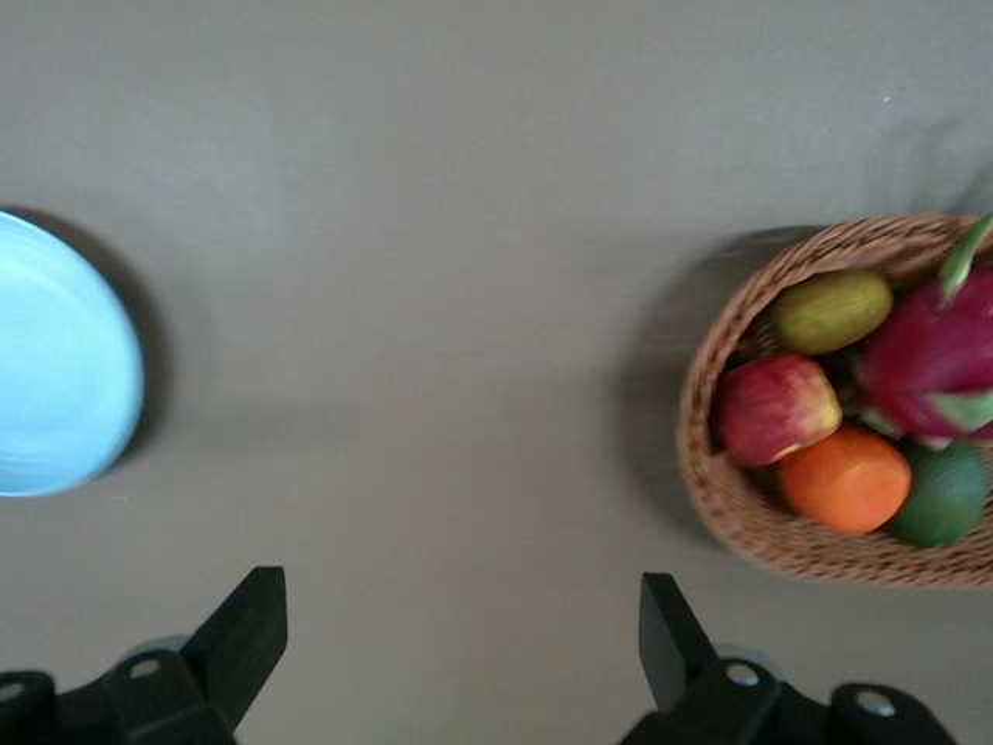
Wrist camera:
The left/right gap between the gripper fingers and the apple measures 17.2 cm right.
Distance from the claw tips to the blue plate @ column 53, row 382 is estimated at 39.7 cm.
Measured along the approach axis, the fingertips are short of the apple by 19.2 cm.
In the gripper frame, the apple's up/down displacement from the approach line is 3.0 cm up.
